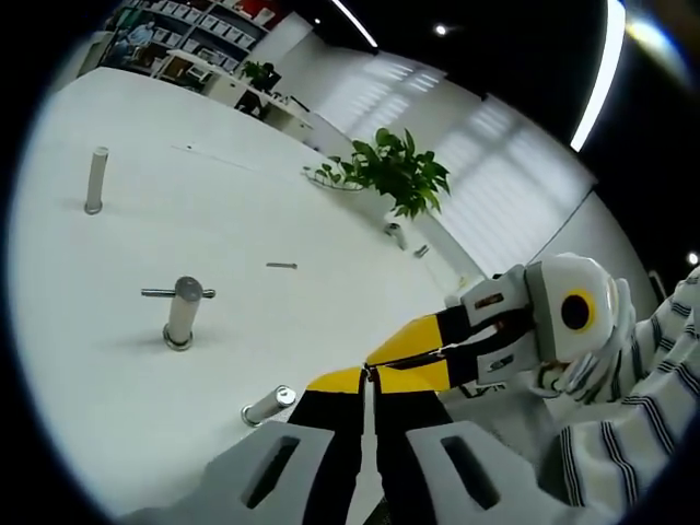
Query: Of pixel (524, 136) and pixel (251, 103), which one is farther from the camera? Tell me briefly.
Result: Pixel (251, 103), I'd say.
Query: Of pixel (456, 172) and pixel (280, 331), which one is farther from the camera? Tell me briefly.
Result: Pixel (456, 172), I'd say.
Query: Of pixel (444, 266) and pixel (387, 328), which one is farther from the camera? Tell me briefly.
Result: Pixel (444, 266), I'd say.
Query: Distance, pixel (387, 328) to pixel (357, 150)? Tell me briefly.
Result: About 0.64 metres apart.
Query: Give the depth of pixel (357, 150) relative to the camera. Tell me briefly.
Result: It's roughly 0.75 metres from the lens.
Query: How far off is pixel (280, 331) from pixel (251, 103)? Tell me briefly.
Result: Looks like 3.86 metres.
